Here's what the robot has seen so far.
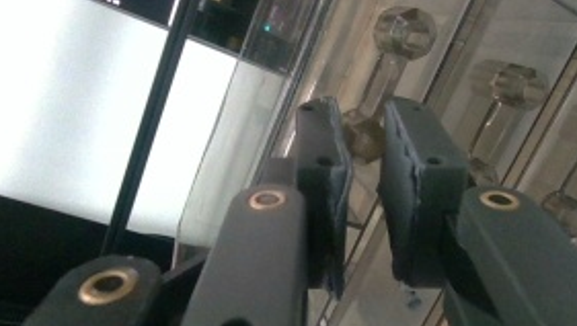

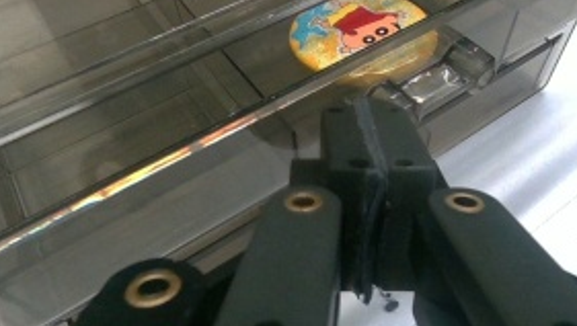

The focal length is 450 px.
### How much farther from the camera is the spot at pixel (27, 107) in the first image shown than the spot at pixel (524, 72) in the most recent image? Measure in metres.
0.839 m

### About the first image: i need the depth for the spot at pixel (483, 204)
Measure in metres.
0.075 m

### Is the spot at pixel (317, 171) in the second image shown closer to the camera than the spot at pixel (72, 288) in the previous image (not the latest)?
no

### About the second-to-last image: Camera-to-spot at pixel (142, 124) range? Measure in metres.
0.903 m

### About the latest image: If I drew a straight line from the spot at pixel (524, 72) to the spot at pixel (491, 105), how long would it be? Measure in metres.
0.020 m

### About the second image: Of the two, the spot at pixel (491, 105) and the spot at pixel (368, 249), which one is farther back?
the spot at pixel (491, 105)

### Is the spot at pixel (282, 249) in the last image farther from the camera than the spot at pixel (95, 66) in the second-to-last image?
no

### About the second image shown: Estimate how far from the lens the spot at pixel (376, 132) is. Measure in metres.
0.098 m

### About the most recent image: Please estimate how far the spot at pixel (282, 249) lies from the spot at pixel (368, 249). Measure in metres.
0.028 m

